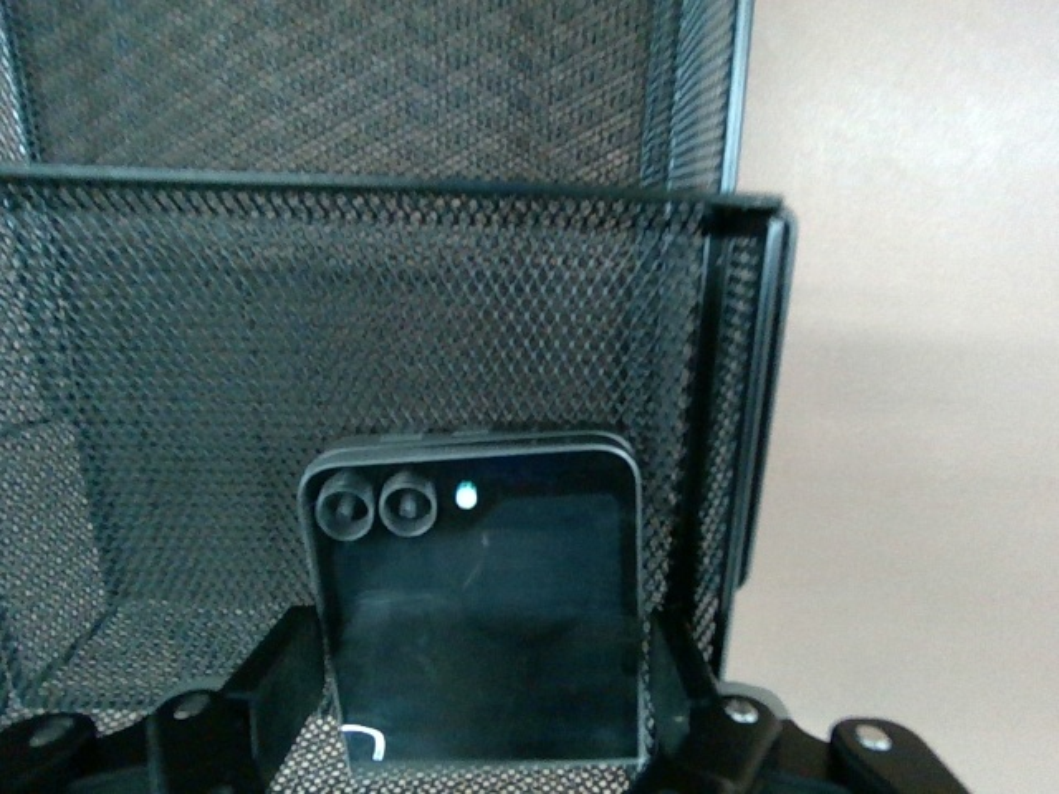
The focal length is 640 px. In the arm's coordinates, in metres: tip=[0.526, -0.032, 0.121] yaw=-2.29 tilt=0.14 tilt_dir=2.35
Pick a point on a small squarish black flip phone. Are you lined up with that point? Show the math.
Small squarish black flip phone: at (477, 614)
Where the gripper would land: (491, 632)
Error right in the image ~ -0.001 m
Error up in the image ~ 0.018 m
Image right, in the arm's axes = (cos(yaw), sin(yaw)) = (cos(-2.29), sin(-2.29)) = (-0.659, -0.752)
Image up, in the arm's axes = (-sin(yaw), cos(yaw)) = (0.752, -0.659)
Move = error right * image right + error up * image up = -0.001 * (-0.659, -0.752) + 0.018 * (0.752, -0.659) = (0.014, -0.011) m
Goal = tip + move = (0.526, -0.032) + (0.014, -0.011) = (0.540, -0.043) m
Distance to move = sqrt(0.014**2 + (-0.011)**2) = 0.018 m
Lined up (within 0.02 m)? 0.018 < 0.02, so yes
